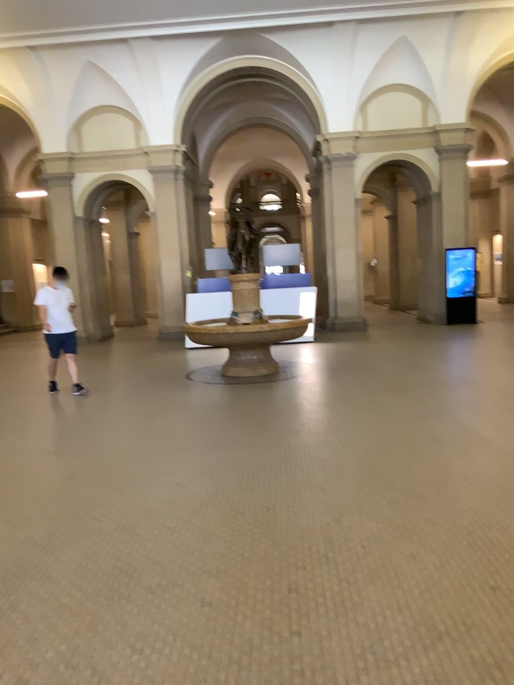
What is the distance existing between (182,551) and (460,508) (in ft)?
5.37

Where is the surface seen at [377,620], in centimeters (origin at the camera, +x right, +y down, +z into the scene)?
(49, 116, 235)

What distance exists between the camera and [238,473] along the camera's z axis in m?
4.16

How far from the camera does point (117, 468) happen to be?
4.41 metres

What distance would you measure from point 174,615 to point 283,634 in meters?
0.49

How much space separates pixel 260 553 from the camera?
2.96 metres

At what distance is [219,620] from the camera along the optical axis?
241 centimetres

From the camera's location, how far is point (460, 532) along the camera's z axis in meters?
3.06

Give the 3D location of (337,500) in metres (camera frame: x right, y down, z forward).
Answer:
(0.50, 1.01, 3.59)

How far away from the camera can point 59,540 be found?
3.26m

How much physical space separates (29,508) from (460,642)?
2.77 metres

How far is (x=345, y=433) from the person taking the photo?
495 centimetres

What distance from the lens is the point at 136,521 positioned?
3443 mm

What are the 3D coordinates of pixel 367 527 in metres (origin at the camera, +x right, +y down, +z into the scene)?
(0.61, 1.05, 3.19)

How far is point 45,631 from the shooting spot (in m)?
2.42
